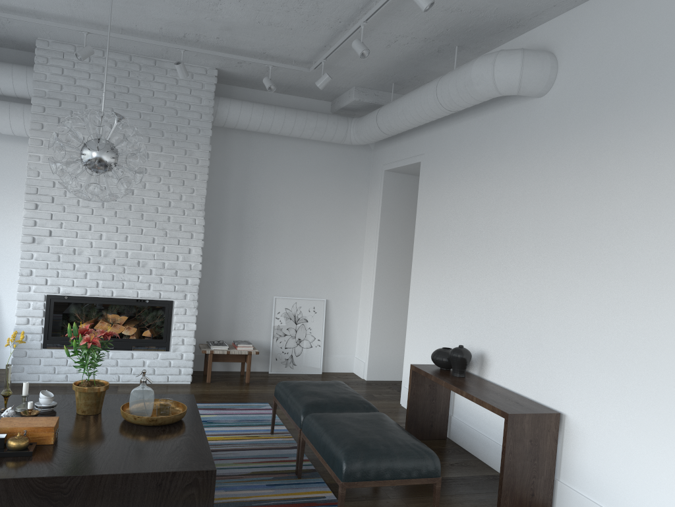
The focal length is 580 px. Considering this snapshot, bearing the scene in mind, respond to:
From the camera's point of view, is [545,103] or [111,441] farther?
[545,103]

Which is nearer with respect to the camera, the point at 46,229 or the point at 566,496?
the point at 566,496

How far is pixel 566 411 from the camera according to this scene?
3.64 meters

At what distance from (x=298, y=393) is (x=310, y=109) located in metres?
3.79

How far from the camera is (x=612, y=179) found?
3.42 metres

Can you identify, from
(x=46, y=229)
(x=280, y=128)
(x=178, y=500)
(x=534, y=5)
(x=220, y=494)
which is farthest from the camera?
(x=280, y=128)

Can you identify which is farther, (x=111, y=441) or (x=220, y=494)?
(x=220, y=494)

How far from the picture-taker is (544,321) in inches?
153

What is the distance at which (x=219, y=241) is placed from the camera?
6.59m

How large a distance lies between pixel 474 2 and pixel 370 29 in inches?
36.1

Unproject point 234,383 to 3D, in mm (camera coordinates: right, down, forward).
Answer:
(-1082, 1366, 6132)

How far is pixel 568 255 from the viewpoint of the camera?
3727mm

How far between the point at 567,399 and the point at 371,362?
335 cm

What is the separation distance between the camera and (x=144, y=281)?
579 cm

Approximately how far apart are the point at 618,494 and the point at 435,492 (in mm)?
1004

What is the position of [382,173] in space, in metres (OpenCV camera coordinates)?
(0.52, -0.93, 6.79)

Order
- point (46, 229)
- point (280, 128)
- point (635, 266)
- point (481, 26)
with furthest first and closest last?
point (280, 128) > point (46, 229) > point (481, 26) > point (635, 266)

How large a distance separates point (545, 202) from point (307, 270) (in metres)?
3.49

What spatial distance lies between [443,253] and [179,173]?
8.93ft

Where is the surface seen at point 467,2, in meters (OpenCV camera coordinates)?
(0.87, -1.67, 3.91)

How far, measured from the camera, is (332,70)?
570 centimetres

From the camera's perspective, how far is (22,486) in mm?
2576

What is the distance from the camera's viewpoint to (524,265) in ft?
13.6
